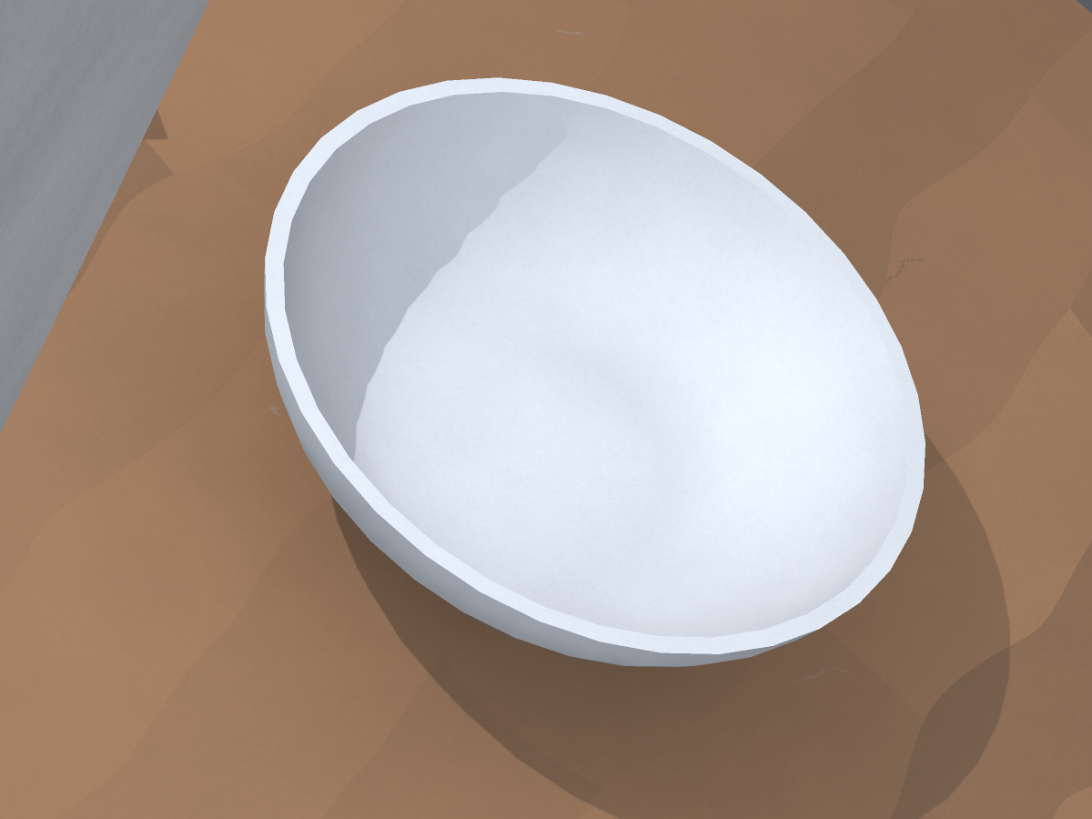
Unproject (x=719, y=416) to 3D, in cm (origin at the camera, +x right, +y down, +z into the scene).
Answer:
(2.9, 0.1, 65.5)

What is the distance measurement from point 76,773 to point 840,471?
0.143 meters

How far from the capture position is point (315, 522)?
61.6 cm

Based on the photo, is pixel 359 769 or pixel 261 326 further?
pixel 261 326

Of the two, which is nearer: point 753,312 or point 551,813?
point 551,813

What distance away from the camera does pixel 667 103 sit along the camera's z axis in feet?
2.315

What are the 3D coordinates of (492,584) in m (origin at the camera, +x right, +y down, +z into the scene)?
(-0.008, 0.026, 0.583)

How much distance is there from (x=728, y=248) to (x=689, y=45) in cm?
6.8

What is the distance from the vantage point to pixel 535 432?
2.099 ft

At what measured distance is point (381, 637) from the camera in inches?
23.92

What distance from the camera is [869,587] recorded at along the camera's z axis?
0.612m

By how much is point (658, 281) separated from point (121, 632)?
0.123 meters

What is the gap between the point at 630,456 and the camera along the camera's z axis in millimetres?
645

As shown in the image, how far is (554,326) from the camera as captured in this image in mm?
656

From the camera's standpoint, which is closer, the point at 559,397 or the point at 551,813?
the point at 551,813

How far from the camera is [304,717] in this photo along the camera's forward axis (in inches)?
23.33

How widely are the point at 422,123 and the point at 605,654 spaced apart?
102 millimetres
